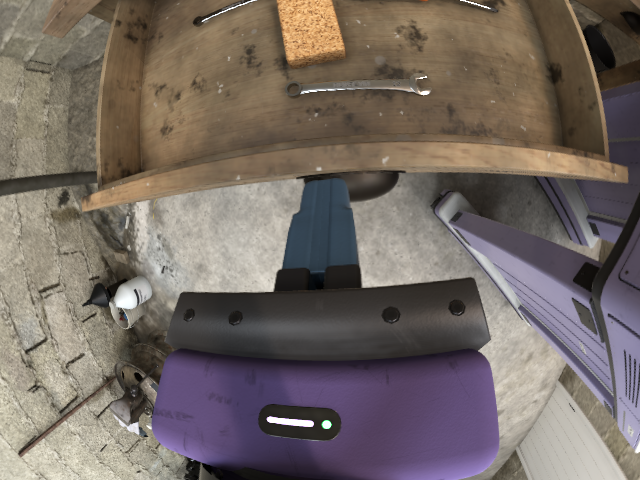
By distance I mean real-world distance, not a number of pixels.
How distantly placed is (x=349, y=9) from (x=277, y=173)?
0.246 m

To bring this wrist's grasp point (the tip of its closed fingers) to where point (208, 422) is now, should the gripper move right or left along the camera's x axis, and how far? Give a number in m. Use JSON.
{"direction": "left", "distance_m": 0.033}

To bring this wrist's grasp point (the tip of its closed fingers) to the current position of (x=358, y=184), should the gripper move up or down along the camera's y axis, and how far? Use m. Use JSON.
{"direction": "up", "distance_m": 0.030}

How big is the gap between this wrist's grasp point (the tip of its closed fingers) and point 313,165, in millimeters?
50

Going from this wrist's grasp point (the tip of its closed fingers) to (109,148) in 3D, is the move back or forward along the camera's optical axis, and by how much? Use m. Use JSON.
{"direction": "forward", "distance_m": 0.104}

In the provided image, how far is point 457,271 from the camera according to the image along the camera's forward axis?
0.978 metres

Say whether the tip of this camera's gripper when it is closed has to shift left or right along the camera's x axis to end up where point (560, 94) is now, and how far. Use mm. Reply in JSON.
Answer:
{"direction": "right", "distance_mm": 311}

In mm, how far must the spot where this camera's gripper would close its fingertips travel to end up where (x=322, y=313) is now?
75

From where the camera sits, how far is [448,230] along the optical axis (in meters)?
0.896

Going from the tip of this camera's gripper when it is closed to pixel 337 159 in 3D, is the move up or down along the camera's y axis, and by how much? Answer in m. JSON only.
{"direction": "up", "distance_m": 0.037}

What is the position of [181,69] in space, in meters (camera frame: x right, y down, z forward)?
(-0.192, -0.236, 0.258)

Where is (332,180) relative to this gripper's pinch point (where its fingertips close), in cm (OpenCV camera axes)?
(0.0, -1.1, -1.7)

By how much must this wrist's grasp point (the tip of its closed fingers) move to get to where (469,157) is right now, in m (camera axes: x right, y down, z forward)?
(0.098, -0.041, 0.018)

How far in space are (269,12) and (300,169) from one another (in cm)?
25.6

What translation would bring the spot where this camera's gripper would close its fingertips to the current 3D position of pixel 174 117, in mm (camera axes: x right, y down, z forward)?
(-202, -149, 145)

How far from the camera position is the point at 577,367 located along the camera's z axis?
38.4cm

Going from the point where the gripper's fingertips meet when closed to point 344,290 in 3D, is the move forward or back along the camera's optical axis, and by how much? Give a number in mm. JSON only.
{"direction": "back", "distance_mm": 62}

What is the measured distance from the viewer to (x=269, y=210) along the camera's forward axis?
103.5cm

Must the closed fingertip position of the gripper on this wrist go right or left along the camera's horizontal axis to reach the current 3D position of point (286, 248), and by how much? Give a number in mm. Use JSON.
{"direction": "left", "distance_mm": 18}

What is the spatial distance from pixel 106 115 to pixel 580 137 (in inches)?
23.54
